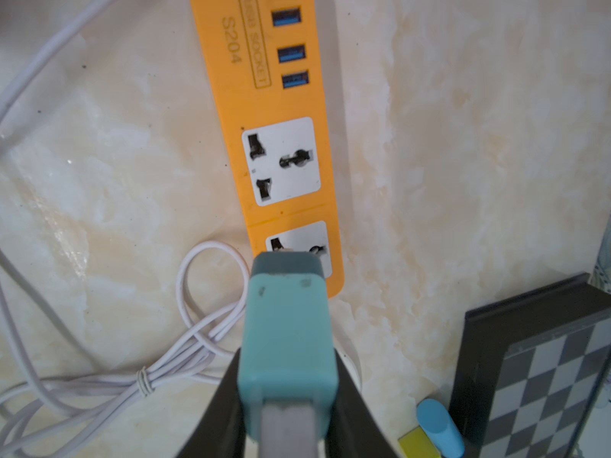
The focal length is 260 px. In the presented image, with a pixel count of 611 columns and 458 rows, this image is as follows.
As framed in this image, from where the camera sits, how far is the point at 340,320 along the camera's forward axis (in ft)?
0.681

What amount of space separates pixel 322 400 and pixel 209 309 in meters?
0.121

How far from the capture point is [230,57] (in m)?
0.100

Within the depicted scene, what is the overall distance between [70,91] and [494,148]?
26.1cm

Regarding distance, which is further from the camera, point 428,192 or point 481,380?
point 481,380

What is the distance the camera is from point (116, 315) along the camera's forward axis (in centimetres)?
14.8

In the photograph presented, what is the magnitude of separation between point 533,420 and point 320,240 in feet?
1.091

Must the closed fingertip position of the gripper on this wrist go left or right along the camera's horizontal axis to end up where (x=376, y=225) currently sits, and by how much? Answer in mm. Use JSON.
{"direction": "right", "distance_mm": 57}

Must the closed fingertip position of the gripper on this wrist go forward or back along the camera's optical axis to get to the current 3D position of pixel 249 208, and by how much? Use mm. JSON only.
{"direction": "forward", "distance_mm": 28}

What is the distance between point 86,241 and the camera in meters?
0.129

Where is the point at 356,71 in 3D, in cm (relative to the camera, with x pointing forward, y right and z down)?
(14.5, 2.8, -8.3)

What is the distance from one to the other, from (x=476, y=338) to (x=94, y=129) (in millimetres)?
327

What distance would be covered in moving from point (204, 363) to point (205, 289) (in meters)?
0.050

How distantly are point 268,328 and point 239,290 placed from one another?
0.104 m

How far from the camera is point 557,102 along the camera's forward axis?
20.3cm

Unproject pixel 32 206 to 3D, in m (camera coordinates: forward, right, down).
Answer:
(0.116, -0.135, -0.010)

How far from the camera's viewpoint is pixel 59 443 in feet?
0.539

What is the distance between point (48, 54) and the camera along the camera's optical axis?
9.7 centimetres

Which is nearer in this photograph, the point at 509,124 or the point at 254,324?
the point at 254,324

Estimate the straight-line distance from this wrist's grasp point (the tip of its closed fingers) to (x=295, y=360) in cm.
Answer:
3.4

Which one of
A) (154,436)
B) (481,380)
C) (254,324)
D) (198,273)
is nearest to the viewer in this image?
(254,324)

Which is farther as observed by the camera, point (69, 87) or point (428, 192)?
point (428, 192)

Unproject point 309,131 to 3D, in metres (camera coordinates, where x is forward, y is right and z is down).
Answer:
(0.122, 0.002, -0.043)

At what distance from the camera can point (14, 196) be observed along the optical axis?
11.2 centimetres

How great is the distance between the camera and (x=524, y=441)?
0.310 m

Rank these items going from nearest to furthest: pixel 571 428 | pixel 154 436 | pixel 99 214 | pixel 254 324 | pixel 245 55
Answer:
1. pixel 254 324
2. pixel 245 55
3. pixel 99 214
4. pixel 154 436
5. pixel 571 428

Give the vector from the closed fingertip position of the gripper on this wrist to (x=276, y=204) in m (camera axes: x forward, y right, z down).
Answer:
(0.031, -0.008, -0.059)
